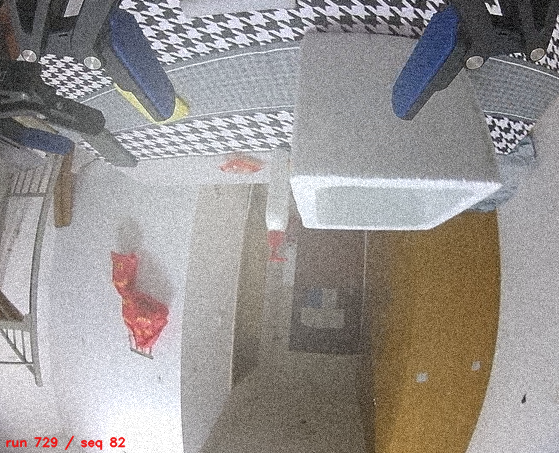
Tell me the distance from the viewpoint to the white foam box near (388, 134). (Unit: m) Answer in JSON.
{"estimate_m": 0.17}

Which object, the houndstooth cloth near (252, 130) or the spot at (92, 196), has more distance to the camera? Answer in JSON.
{"estimate": "spot at (92, 196)"}

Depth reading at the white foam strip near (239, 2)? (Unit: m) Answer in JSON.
{"estimate_m": 0.17}

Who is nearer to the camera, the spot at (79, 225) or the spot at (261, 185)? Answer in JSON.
{"estimate": "spot at (79, 225)"}

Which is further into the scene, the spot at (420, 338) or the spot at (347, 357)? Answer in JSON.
{"estimate": "spot at (347, 357)"}

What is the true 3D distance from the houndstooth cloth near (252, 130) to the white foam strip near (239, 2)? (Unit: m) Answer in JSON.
{"estimate_m": 0.24}

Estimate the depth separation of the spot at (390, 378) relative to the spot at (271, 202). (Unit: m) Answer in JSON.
{"estimate_m": 1.02}

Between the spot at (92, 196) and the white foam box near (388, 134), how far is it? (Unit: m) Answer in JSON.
{"estimate_m": 2.25}

